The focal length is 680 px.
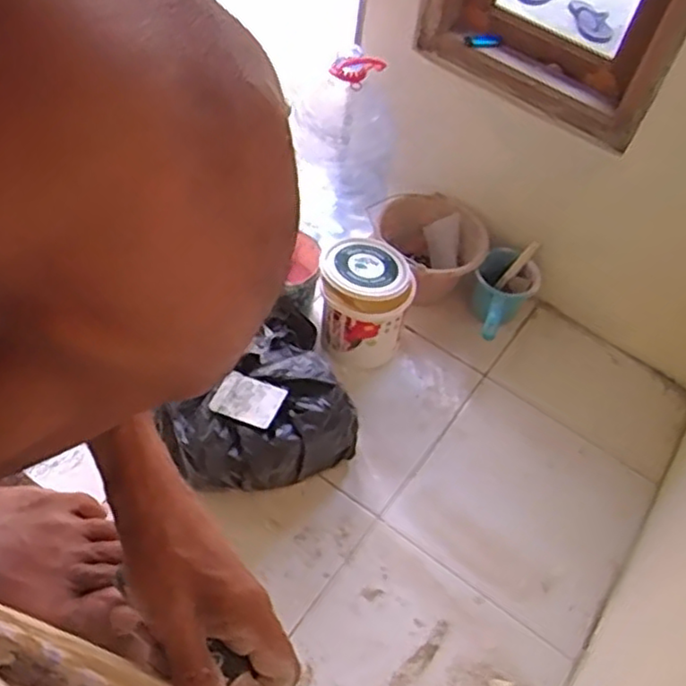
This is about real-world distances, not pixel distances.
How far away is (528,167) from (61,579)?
1195mm

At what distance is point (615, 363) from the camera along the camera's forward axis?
1.481 m

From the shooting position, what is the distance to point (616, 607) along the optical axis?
1181mm

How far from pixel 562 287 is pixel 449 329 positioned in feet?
0.866

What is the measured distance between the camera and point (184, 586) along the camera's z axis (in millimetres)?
344

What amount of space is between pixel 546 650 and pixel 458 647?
0.489 ft

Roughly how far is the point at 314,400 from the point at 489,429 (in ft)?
1.409

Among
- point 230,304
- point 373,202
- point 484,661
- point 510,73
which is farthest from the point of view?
point 373,202

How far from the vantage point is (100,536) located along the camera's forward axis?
464mm

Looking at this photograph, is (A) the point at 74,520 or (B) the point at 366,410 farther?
(B) the point at 366,410

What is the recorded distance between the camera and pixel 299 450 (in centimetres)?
114.0

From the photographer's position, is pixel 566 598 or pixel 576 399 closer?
pixel 566 598

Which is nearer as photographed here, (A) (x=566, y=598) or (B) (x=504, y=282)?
(A) (x=566, y=598)

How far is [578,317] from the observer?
4.923 ft

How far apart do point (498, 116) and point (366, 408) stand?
2.082ft

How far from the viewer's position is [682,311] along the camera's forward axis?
144.7 cm

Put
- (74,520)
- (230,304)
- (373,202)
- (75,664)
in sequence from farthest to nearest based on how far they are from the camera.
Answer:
1. (373,202)
2. (74,520)
3. (75,664)
4. (230,304)

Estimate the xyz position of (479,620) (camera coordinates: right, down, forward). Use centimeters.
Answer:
(23.3, 47.2, 115.9)

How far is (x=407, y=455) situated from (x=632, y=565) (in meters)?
0.441

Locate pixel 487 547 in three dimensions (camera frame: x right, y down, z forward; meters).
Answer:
(0.262, 0.370, 1.231)

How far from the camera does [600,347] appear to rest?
148.8 centimetres

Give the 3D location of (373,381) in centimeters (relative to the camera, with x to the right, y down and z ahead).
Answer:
(6.2, 7.9, 140.8)

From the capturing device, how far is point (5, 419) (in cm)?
19.0
